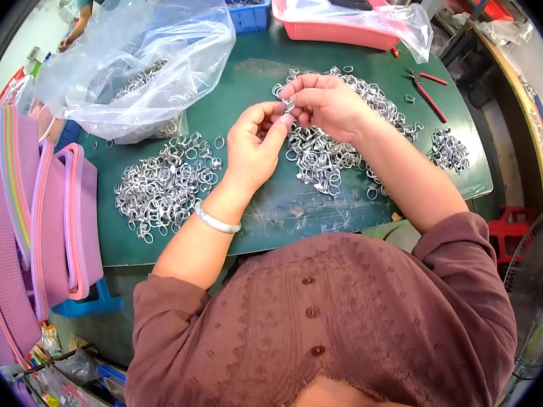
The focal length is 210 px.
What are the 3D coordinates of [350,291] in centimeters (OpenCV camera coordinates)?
(8.2, 9.1, 18.9)

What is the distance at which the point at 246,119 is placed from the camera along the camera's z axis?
0.222m

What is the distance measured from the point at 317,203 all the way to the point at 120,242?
0.365 metres

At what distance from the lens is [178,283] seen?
236 mm

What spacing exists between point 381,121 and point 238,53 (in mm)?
331

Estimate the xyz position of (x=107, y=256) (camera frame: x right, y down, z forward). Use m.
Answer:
(-0.334, 0.107, 0.315)

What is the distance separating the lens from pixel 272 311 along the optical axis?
185mm

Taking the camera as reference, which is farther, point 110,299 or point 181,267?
point 110,299

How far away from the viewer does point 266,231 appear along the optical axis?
30.8 cm

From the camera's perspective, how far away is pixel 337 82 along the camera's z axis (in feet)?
0.677

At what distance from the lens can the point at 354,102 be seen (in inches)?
7.88

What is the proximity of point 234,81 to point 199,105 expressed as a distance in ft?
0.266

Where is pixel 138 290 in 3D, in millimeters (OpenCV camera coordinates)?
(-178, 117, 220)

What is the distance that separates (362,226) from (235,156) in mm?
216

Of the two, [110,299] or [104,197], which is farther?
[110,299]

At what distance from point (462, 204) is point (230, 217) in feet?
1.071

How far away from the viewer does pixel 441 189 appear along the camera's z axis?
7.78 inches

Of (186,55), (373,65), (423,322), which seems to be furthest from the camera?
(373,65)

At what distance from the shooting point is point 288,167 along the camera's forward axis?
1.036 feet

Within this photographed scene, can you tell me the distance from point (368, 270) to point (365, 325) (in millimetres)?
67

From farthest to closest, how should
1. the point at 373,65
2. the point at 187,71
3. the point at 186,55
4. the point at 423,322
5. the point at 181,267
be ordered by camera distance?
the point at 373,65
the point at 181,267
the point at 187,71
the point at 186,55
the point at 423,322

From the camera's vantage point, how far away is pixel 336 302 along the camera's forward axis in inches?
7.35
